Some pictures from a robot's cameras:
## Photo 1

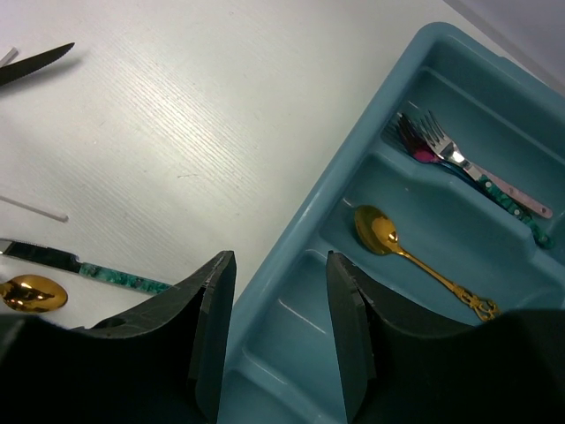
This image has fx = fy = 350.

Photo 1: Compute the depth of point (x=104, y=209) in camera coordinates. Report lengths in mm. 355 mm
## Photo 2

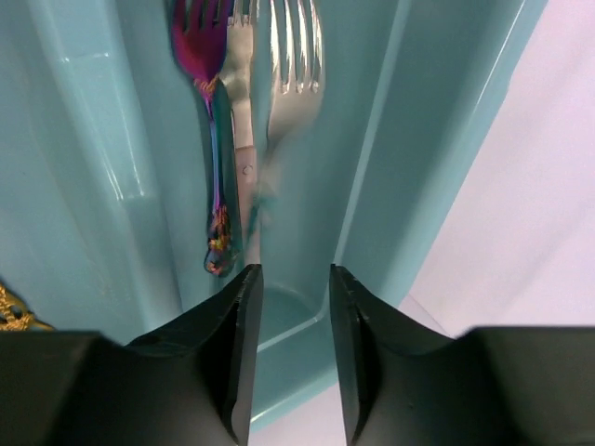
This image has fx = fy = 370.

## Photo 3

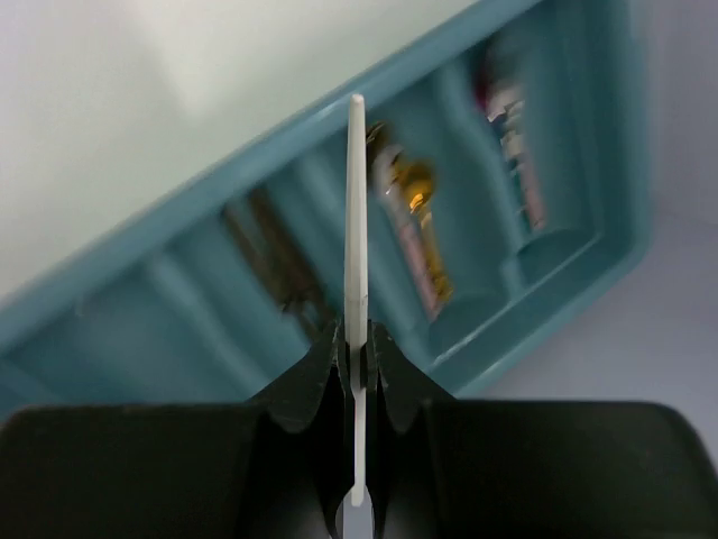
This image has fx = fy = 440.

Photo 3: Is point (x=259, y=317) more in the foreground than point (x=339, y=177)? No
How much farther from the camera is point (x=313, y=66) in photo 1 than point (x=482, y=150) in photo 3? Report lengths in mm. 85 mm
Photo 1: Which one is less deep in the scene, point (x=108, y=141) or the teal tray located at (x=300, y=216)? The teal tray located at (x=300, y=216)
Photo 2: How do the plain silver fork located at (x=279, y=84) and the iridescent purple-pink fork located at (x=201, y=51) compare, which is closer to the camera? The iridescent purple-pink fork
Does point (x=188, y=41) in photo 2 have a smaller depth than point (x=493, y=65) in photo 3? Yes
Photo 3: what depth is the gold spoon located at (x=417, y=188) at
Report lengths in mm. 371 mm
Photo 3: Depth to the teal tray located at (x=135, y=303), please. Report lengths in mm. 325 mm
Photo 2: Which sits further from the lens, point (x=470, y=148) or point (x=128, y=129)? Point (x=470, y=148)
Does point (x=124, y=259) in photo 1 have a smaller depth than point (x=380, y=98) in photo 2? No
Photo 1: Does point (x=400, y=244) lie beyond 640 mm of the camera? No
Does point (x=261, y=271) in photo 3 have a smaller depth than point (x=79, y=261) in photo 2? No
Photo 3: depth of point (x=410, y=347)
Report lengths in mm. 399 mm
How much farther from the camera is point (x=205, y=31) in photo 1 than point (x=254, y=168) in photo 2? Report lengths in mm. 215 mm
